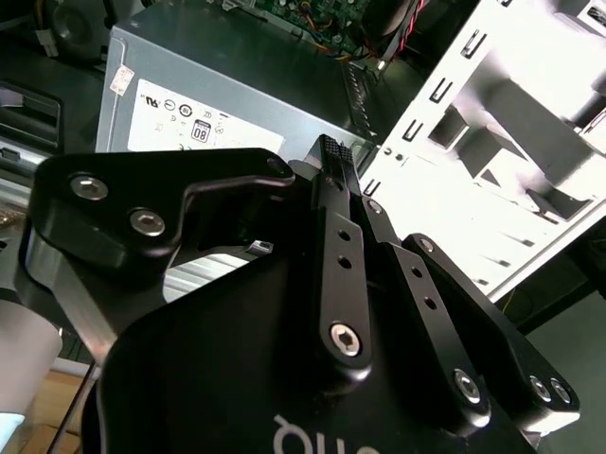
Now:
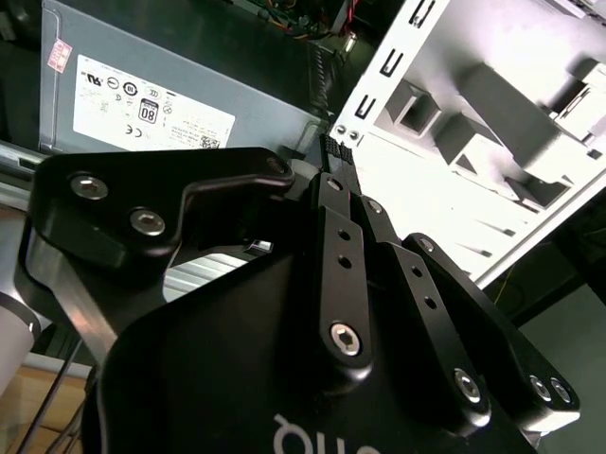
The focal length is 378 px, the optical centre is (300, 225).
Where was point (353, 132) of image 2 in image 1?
[399, 154]
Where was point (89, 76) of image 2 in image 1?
[147, 98]
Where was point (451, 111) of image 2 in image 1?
[475, 125]
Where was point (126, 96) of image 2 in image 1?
[181, 117]
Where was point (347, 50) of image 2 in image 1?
[379, 68]
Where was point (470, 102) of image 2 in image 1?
[495, 117]
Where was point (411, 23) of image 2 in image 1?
[462, 53]
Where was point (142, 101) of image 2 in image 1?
[196, 122]
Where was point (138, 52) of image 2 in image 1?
[196, 77]
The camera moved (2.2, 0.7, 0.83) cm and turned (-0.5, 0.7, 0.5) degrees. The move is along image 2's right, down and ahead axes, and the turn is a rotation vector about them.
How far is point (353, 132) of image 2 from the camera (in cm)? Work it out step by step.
Match in image 1: (399, 154)
Lens distortion: small
Corrected for the turn = (399, 154) rotated by (0.5, -0.7, -0.5) degrees = (394, 150)
Shift in x = 394 − 353 = 41 px
Pixels from centre = 394 − 300 = 94 px
Depth = (focal length × move right − pixels from centre × move ahead) ÷ shift = (378 × 2.2 − 94 × 0.83) ÷ 41 = (831.6 − 78.02) ÷ 41 = 753.58 ÷ 41 = 18.4 cm
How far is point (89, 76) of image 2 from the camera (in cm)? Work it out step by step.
Match in image 1: (147, 98)
Lens distortion: small
Corrected for the turn = (147, 98) rotated by (0.5, -0.7, -0.5) degrees = (140, 95)
Shift in x = 140 − 89 = 51 px
Pixels from centre = 140 − 300 = -160 px
Depth = (focal length × move right − pixels from centre × move ahead) ÷ shift = (378 × 2.2 − (-160) × 0.83) ÷ 51 = (831.6 − (-132.8)) ÷ 51 = 964.4 ÷ 51 = 18.9 cm
